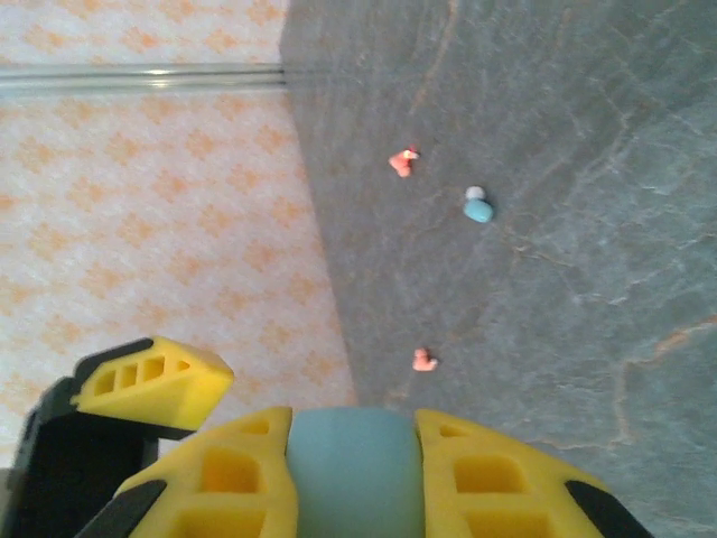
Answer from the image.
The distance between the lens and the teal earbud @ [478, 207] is 30.4 centimeters.
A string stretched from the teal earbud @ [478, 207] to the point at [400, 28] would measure 18.7 centimeters.
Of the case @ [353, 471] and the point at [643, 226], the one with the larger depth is the point at [643, 226].
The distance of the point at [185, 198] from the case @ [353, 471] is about 75.9 centimeters.
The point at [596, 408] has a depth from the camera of 25.1 centimeters.
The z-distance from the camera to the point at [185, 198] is 74.7 centimeters.
